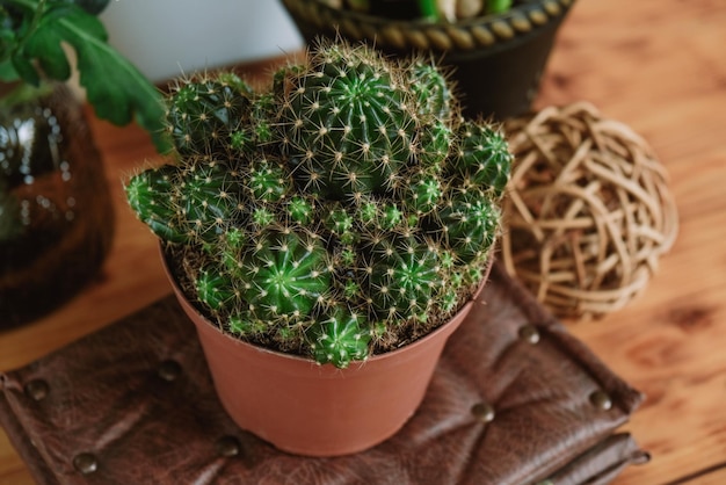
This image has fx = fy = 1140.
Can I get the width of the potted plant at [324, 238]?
15.5 cm
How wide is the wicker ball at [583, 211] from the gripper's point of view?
8.6 cm
